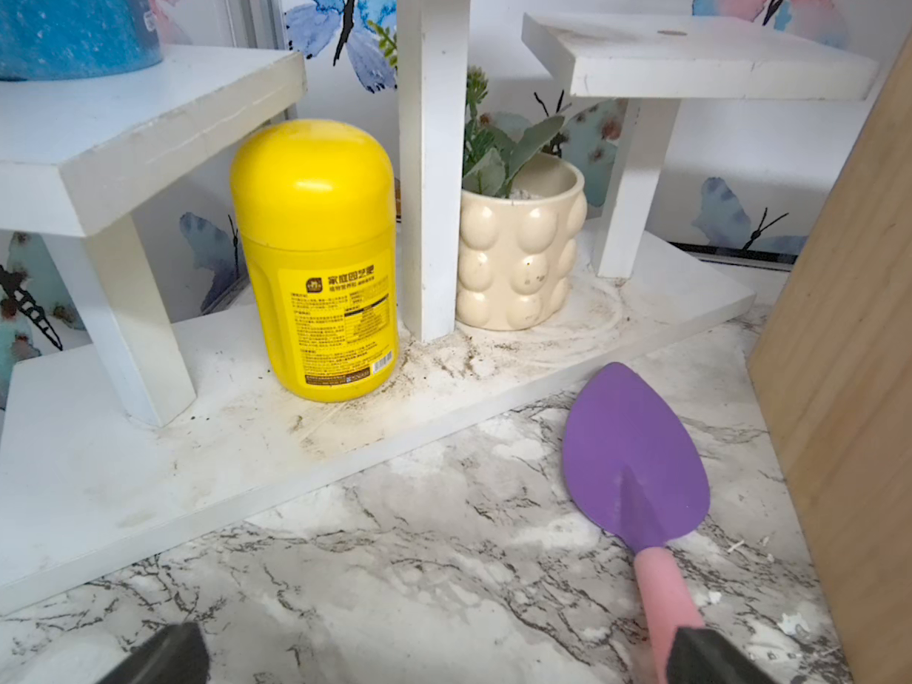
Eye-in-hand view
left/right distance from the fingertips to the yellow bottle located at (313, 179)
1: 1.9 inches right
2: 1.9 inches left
2
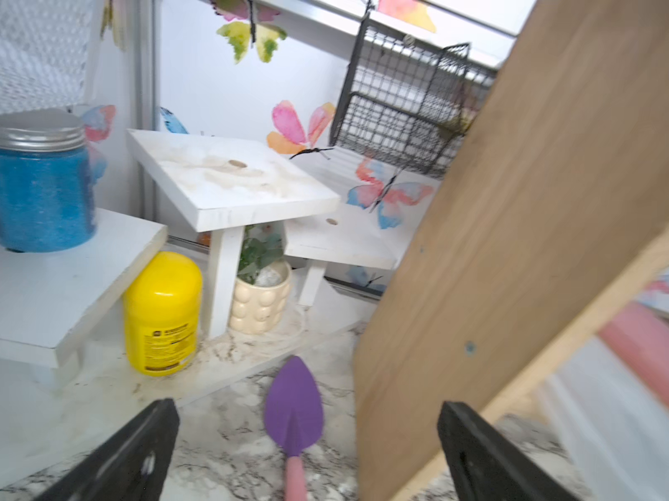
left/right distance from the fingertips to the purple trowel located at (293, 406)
0.6 inches left.
